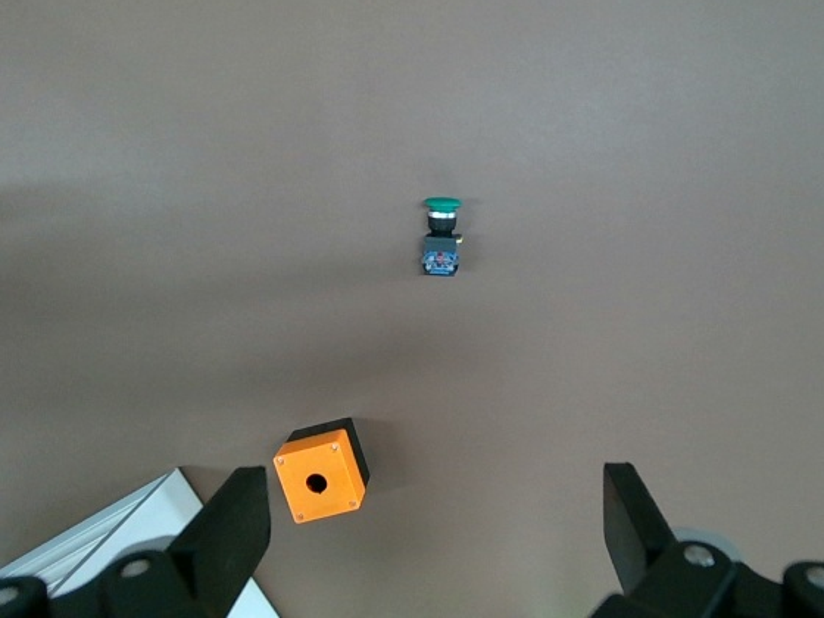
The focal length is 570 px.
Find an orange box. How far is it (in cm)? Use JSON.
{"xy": [321, 470], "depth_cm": 59.3}
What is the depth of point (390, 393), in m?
0.641
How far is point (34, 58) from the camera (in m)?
0.583
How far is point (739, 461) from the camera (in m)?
0.649
